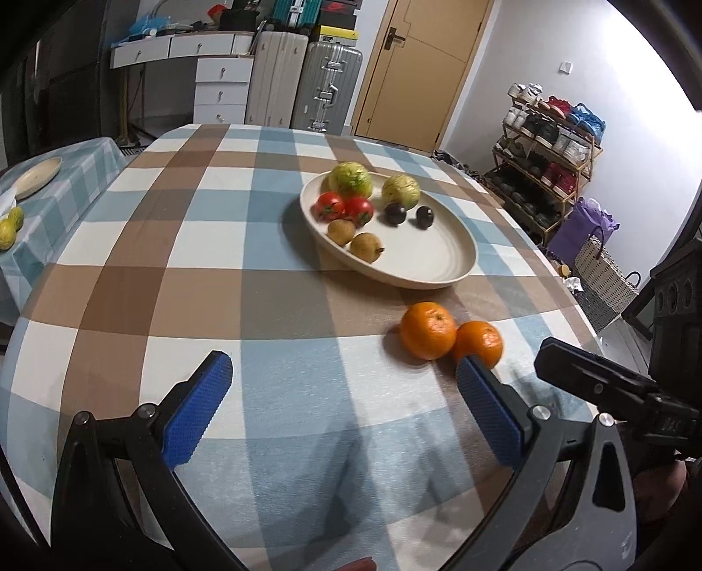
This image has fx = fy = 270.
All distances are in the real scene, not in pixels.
distance from pixel (542, 195) to pixel (365, 101) is roughly 1.835 m
From where the picture was taken, pixel (460, 262) is about 0.311 m away.
Pixel (255, 190) sits 0.328 m from the camera.
